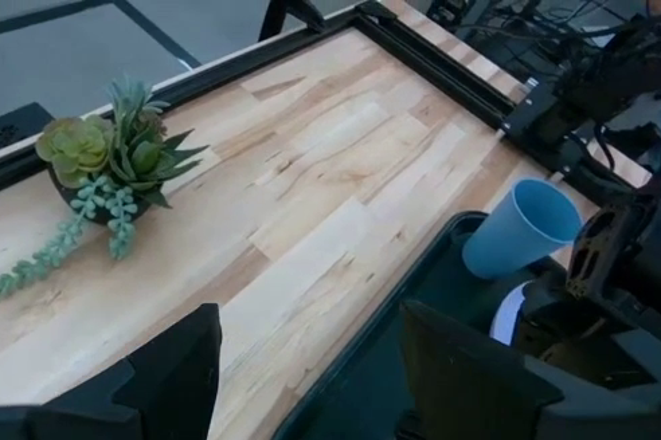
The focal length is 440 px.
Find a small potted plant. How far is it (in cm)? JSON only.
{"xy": [113, 158], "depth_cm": 36.1}
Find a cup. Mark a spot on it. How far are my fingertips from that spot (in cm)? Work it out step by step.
Where the fingertips would meet: at (309, 322), depth ≈ 11.0 cm
Cup: at (535, 235), depth ≈ 42.6 cm
Forward = object depth − fingertip depth = 42.6 − 11.0 = 31.6 cm
Right of the fingertips ≈ 25.3 cm
Down from the fingertips ≈ -3.0 cm
Total distance = √(forward² + right² + down²) = √(31.6² + 25.3² + (-3.0)²) = 40.6 cm
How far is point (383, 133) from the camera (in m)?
0.617
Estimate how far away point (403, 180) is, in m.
0.575
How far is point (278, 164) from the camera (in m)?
0.529
